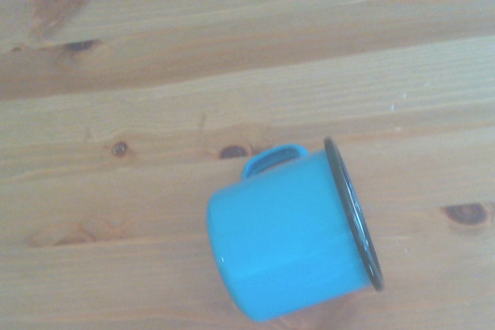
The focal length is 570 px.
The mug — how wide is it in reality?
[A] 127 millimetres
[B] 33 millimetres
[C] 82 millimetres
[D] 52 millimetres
C
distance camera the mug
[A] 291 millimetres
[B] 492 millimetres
A
